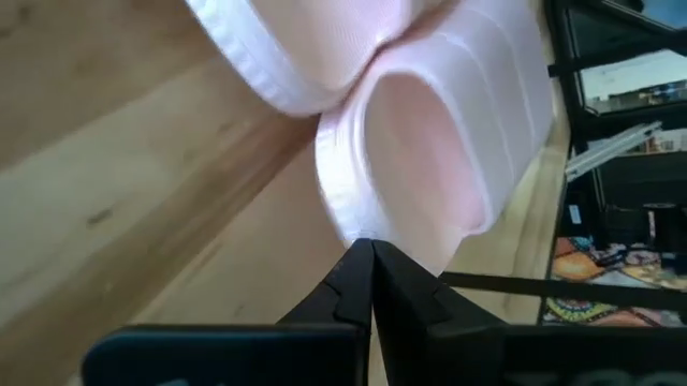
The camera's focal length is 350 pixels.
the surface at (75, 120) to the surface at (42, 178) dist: 15 mm
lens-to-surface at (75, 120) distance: 82 mm
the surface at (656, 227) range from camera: 602 mm
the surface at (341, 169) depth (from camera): 112 mm
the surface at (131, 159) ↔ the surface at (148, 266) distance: 29 mm
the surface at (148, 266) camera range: 92 mm
